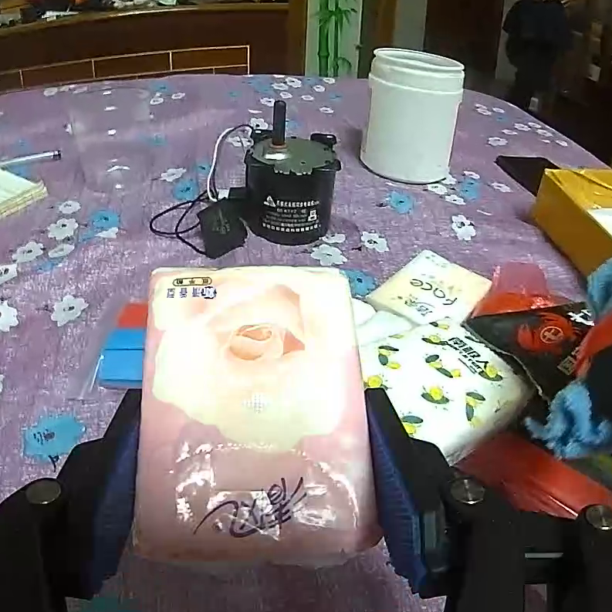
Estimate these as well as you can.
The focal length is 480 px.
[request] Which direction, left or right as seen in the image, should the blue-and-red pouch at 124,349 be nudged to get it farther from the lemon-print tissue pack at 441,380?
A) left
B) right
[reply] A
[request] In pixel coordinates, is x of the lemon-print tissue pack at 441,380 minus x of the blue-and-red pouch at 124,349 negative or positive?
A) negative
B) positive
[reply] B
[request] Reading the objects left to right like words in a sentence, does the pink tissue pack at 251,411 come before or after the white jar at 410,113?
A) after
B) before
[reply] B
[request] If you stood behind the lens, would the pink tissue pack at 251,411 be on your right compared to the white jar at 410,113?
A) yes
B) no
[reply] B
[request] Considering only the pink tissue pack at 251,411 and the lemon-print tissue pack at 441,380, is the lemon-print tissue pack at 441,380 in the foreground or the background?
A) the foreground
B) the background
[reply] B
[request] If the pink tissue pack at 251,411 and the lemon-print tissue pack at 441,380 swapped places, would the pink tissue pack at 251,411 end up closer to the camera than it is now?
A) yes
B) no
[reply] B
